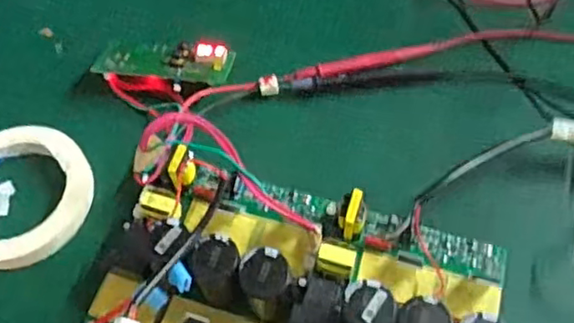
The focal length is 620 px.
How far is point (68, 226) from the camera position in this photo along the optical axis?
0.422 meters

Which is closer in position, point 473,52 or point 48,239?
point 48,239

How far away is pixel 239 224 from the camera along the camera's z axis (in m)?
0.424

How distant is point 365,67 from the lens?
0.485m

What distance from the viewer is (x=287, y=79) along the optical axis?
0.483 meters

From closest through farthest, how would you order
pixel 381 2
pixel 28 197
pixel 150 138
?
pixel 150 138 < pixel 28 197 < pixel 381 2

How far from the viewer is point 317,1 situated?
1.857 ft

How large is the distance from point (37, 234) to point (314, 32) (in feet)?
0.958

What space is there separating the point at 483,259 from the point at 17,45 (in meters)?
0.399

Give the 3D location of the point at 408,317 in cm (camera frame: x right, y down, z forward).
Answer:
(6.5, 8.3, 34.5)

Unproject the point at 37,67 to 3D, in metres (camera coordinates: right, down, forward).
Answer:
(-0.208, -0.079, 0.506)

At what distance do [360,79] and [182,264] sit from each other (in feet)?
0.690

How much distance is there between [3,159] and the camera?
460 millimetres

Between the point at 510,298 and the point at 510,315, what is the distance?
0.011 meters

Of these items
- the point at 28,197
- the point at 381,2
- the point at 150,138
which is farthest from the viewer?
the point at 381,2

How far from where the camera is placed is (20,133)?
1.483 ft

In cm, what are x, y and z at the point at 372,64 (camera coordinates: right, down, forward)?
(6.7, -7.7, 48.5)

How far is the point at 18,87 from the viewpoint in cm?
49.6

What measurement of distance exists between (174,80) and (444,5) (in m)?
0.243

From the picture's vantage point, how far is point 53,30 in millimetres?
526

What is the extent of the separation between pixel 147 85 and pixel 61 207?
117 mm
